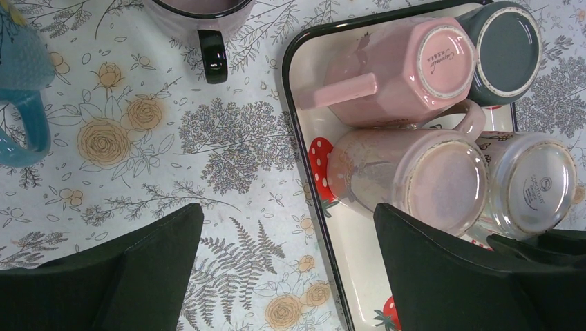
To stop the handle at (210,36) from being pushed sideways into the mauve mug at (399,75), which side of the handle at (210,36) should a stopper go on, left or right, as the camera sees it?
A: left
B: right
B: right
Asked which side of the mauve mug at (399,75) the handle at (210,36) is on, which answer would be the truth, left or right?
A: right
B: left
B: left
